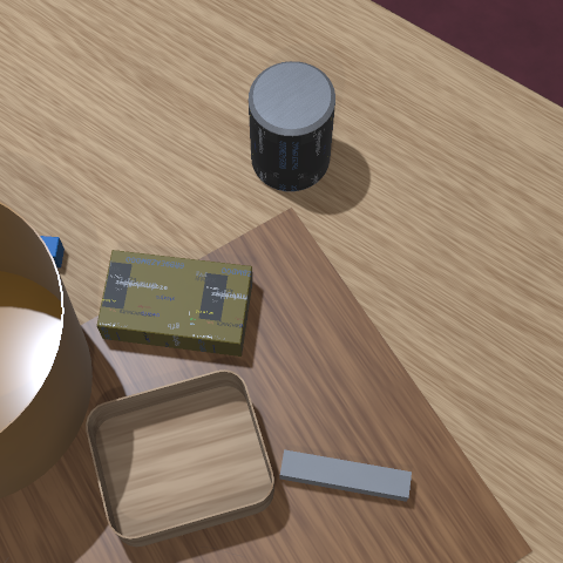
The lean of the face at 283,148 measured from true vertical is 0 degrees.
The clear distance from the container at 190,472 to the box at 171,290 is 2.7 cm.
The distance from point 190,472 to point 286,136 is 29.3 cm.
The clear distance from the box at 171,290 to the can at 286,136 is 9.3 cm.
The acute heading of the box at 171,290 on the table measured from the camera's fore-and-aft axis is 83 degrees.
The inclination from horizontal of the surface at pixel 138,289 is 0 degrees.
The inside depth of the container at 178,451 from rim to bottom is 4.2 cm.
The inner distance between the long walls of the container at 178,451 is 11.1 cm.
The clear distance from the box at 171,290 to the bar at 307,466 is 9.3 cm.
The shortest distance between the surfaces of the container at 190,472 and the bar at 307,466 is 0.7 cm.
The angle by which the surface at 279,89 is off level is 0 degrees.
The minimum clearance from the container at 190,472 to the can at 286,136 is 19.3 cm.
